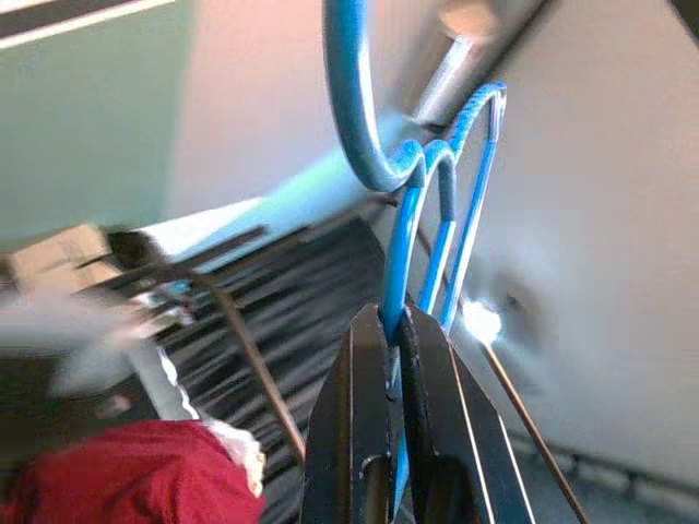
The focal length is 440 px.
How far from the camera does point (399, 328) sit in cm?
9.6

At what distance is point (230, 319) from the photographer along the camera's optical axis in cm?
75.8

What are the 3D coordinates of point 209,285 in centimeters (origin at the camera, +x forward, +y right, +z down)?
(73.5, -23.3, 5.2)

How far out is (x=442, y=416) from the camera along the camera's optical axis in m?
0.071

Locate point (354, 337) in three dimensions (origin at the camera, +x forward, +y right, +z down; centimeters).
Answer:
(8.8, 0.1, 1.7)

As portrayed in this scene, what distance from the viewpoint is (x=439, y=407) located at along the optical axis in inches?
2.86

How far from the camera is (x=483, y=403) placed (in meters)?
0.075

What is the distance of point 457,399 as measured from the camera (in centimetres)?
7.4

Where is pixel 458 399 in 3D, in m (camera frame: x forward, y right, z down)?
(0.074, 0.018, 0.024)

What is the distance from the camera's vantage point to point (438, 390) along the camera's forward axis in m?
0.076

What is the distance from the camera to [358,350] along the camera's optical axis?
8.4 cm

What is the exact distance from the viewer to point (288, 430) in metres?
0.791
